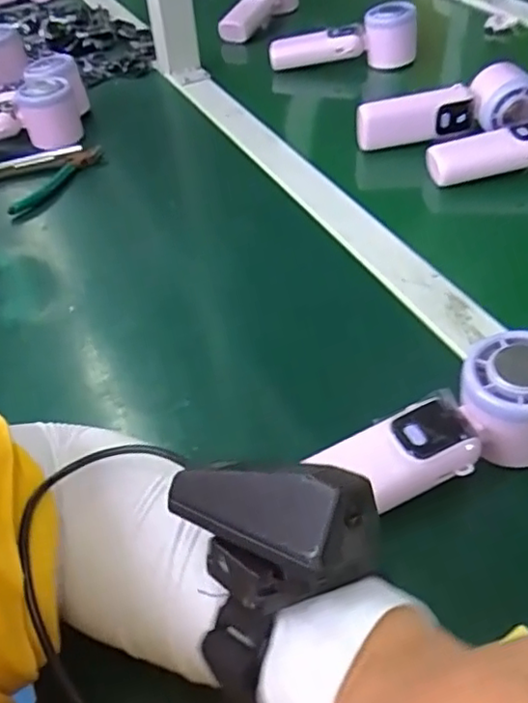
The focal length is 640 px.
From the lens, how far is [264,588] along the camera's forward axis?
19.2 centimetres

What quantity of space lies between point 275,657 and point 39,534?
0.107m

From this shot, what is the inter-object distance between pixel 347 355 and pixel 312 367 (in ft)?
0.114

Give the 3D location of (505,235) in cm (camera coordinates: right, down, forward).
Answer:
(22.6, -10.8, 61.0)

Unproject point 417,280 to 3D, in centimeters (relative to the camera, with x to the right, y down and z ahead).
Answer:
(11.3, -5.2, 47.6)

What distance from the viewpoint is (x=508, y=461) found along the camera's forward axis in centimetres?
34.8

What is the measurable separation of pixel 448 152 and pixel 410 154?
0.068 m

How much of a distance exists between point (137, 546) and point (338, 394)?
0.288 meters

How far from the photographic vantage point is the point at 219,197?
0.626m

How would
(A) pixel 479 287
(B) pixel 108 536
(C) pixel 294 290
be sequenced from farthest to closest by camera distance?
1. (A) pixel 479 287
2. (C) pixel 294 290
3. (B) pixel 108 536

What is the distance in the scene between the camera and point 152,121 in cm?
73.3

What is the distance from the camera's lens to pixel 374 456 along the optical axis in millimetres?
329

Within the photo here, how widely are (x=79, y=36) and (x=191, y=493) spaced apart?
2.758 feet

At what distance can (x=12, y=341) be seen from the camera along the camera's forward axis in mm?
482

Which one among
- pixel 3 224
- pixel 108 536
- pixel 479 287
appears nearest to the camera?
pixel 108 536

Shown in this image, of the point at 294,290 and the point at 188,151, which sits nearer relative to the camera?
the point at 294,290

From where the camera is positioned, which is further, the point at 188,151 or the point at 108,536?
the point at 188,151

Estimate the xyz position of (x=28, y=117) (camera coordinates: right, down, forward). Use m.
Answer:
(-0.244, -0.242, 0.667)

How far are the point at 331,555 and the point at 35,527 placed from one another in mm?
127

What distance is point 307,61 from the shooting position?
0.773m

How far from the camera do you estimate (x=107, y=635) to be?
26.7 centimetres

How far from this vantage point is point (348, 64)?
0.782 m

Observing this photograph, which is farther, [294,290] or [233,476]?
[294,290]
